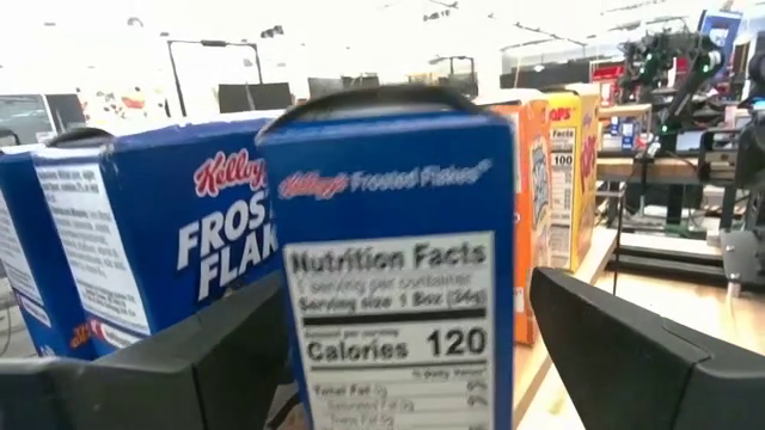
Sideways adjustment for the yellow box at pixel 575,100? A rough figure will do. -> It's 4in right.
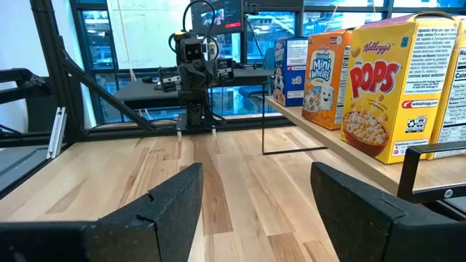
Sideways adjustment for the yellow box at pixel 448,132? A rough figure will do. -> It's 7in right.
